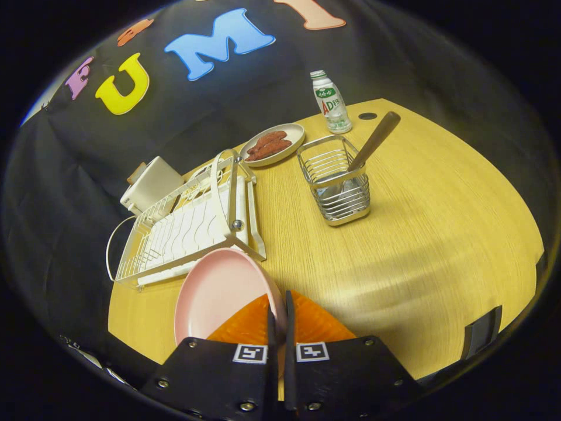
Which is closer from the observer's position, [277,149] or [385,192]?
[385,192]

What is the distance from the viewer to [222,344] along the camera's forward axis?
0.06 metres

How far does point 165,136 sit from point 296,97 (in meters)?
0.54

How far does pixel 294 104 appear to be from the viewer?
1.917ft

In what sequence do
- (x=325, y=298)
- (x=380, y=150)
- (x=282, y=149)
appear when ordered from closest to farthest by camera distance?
1. (x=325, y=298)
2. (x=380, y=150)
3. (x=282, y=149)

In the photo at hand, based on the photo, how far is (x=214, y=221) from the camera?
1.273 feet

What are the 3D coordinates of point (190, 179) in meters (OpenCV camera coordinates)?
(-0.333, -0.135, 0.646)

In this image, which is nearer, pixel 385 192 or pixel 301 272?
pixel 301 272

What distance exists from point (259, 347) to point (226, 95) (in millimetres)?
740

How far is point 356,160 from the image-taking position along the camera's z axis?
0.18 meters

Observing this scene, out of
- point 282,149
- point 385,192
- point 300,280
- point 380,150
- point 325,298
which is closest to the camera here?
point 325,298

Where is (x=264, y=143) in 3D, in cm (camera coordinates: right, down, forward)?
(-4.7, -22.4, 52.7)

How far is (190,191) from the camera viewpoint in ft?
1.78

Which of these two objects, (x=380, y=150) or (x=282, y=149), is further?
(x=282, y=149)

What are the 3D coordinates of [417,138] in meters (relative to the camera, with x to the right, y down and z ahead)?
(0.293, -0.183, 0.306)

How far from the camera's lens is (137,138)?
597 millimetres

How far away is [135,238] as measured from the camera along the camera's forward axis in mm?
579

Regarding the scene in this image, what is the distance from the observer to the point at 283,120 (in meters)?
0.64

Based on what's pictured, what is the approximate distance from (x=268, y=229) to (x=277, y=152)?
0.26 m

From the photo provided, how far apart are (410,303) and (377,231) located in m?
0.11

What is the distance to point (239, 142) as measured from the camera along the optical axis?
69.8cm

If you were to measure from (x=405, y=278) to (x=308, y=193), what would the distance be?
22.3 centimetres

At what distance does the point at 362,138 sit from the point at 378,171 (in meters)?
0.15
